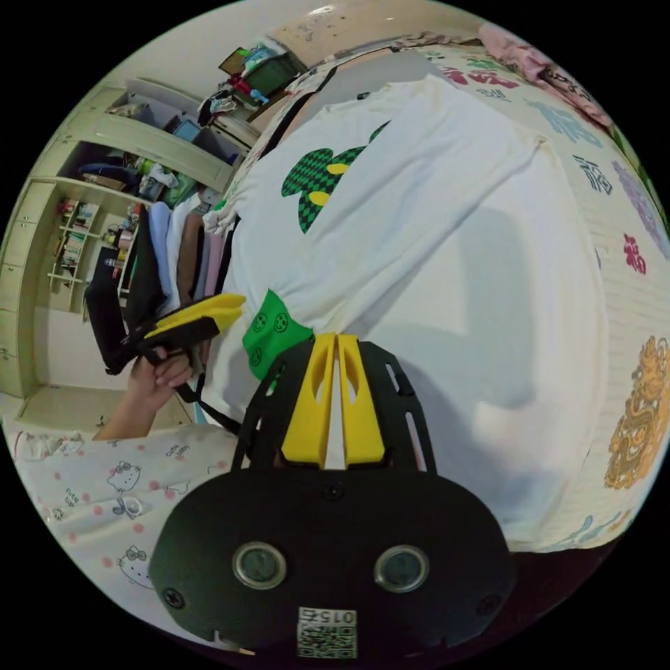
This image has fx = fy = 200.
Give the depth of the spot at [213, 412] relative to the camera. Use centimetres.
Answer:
40.8
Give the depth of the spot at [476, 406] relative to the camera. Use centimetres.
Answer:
13.8
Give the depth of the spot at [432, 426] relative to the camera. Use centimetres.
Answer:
15.7
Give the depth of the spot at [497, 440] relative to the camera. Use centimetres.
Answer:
12.3
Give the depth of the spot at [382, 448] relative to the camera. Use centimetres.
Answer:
6.0
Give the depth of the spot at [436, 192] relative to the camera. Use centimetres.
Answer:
16.2
